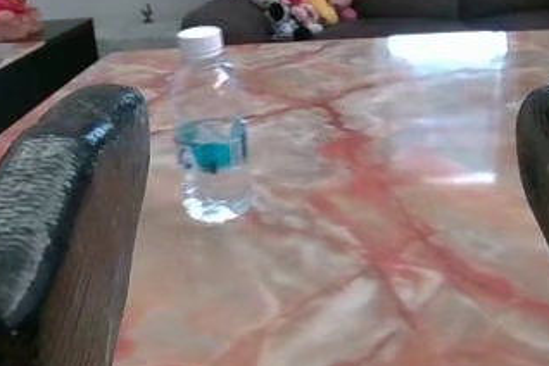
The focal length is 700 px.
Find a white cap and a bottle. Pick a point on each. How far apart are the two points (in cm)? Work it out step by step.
White cap: pixel (201, 42), depth ≈ 46.4 cm
Bottle: pixel (208, 97), depth ≈ 47.2 cm
Gap in the image plane ≈ 3.6 cm
Depth gap = 47.2 - 46.4 = 0.8 cm
Distance = √(gap in the image plane² + depth gap²) = √(3.6² + 0.8²) = 3.7 cm
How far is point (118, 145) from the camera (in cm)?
8.0
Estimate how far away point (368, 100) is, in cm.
72.9
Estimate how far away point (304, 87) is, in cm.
79.8
